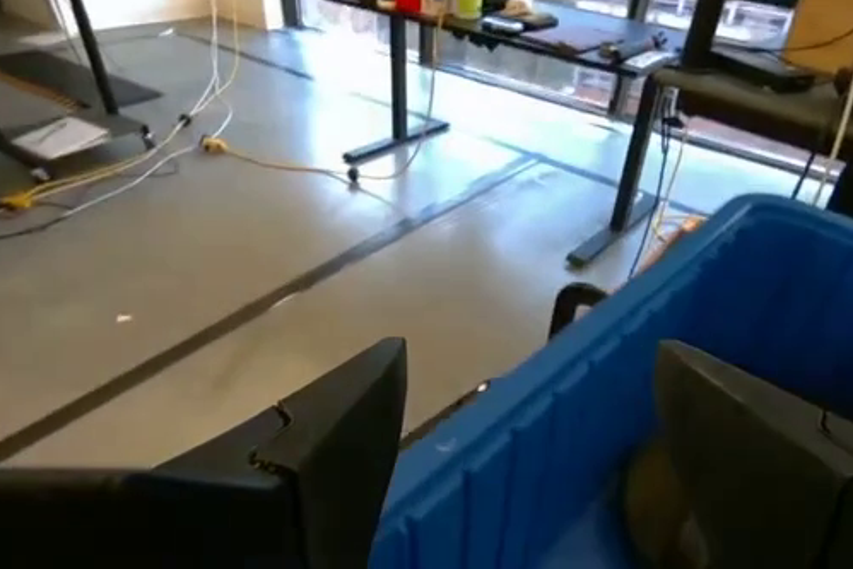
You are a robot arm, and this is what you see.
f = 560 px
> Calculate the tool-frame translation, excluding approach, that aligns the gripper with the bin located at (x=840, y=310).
right: 28.1 centimeters, down: 13.1 centimeters
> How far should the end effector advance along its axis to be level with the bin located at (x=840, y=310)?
31.4 centimeters
